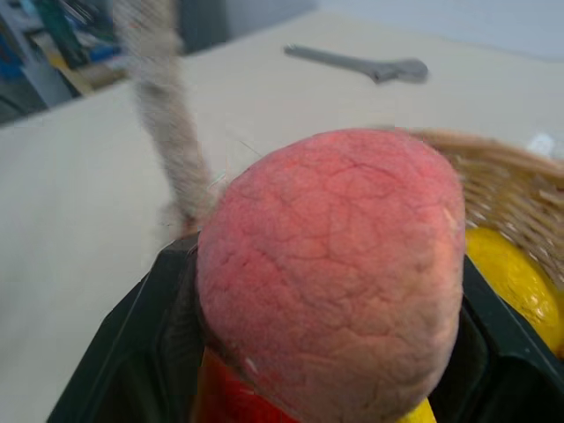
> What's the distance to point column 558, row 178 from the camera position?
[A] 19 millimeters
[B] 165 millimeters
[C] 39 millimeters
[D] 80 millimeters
B
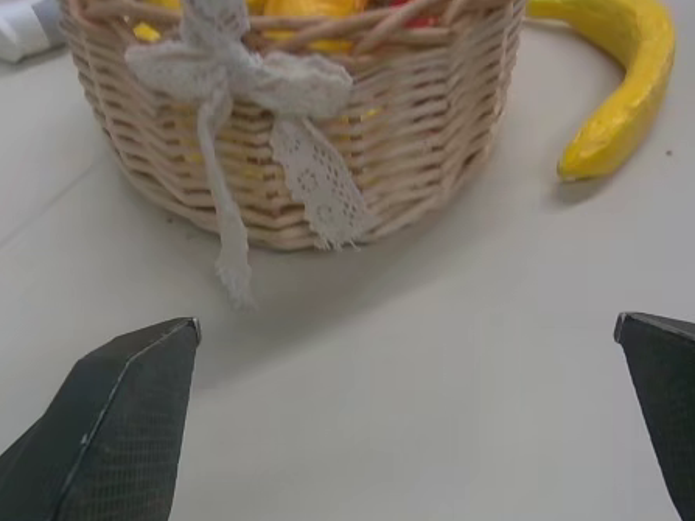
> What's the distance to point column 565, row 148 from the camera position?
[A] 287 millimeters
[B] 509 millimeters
A
